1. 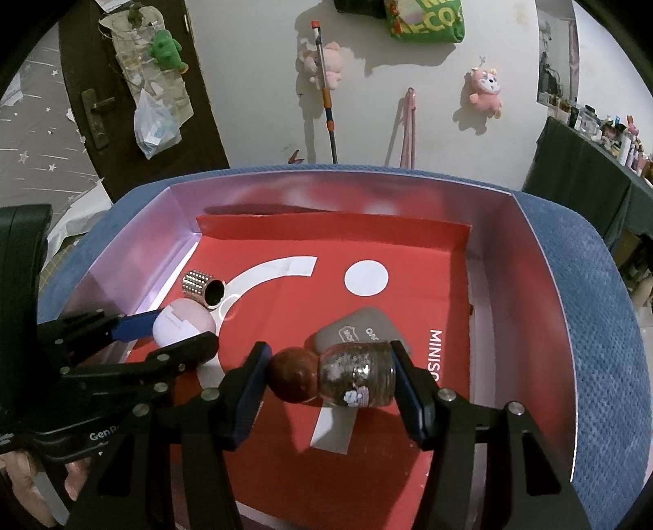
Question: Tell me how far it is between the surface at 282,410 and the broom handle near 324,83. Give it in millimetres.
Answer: 1168 mm

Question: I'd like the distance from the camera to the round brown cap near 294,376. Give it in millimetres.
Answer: 97 mm

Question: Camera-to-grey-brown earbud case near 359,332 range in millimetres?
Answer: 137 mm

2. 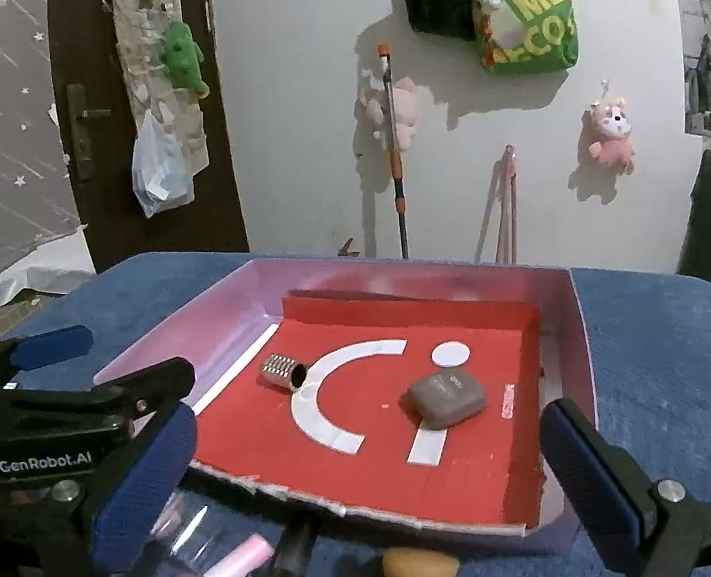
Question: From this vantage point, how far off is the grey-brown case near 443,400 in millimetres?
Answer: 274 mm

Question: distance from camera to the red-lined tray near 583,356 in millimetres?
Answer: 226 mm

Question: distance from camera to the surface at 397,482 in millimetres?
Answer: 237 mm

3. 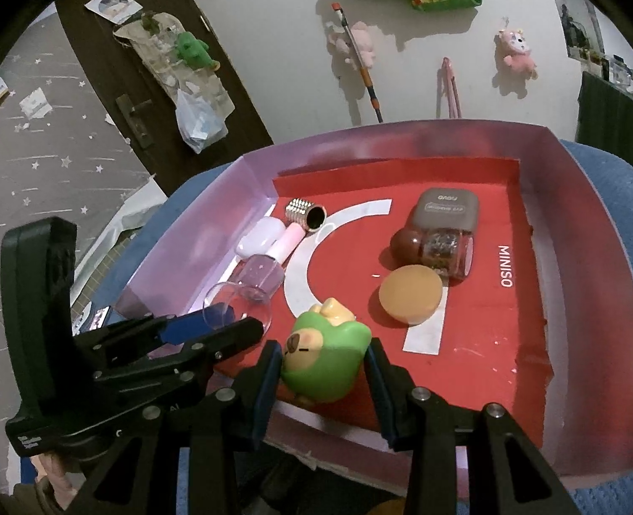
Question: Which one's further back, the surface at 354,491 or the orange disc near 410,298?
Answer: the orange disc near 410,298

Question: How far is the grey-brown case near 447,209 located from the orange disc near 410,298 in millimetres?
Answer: 74 mm

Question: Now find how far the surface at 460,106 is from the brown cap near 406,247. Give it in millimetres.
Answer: 1258 mm

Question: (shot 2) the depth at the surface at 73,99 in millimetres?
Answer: 804 mm

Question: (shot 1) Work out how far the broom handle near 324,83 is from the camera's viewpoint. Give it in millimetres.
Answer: 826 mm

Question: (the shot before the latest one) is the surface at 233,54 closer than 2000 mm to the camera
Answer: yes

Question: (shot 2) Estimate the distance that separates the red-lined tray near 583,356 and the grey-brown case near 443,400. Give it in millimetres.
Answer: 99 mm

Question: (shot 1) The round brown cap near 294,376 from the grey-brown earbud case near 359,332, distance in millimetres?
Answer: 52 mm

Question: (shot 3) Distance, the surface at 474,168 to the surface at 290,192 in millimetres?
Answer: 195 mm

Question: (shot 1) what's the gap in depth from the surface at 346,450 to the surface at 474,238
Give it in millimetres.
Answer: 53 mm

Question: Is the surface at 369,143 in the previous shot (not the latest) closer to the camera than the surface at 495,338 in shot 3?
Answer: no

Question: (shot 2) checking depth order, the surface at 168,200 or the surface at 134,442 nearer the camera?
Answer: the surface at 134,442

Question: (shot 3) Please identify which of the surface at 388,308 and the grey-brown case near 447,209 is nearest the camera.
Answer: the surface at 388,308

